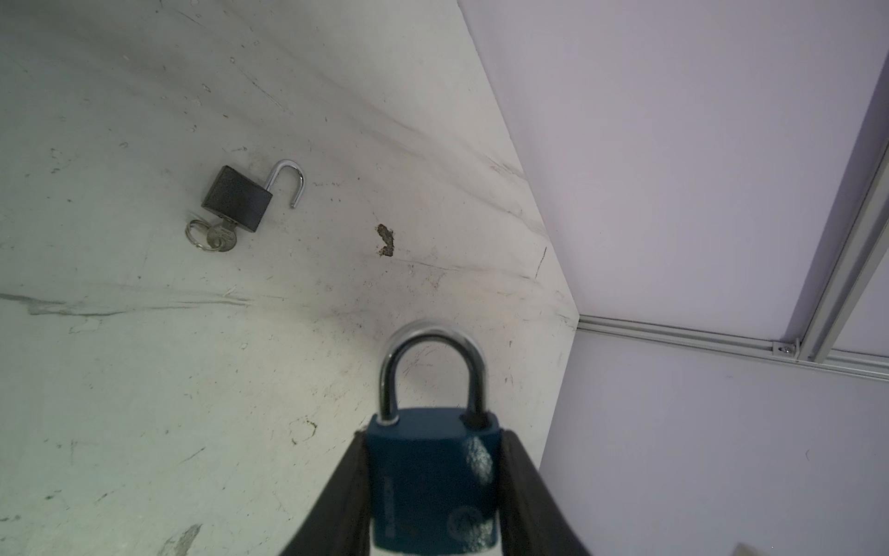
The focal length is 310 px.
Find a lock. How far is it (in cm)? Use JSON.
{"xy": [433, 448], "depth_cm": 8.7}
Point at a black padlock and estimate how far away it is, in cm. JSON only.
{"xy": [236, 199], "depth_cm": 20.1}
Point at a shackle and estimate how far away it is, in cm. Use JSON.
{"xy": [477, 408], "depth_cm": 9.4}
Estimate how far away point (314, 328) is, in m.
0.257
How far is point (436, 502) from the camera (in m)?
0.087
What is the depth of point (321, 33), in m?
0.250
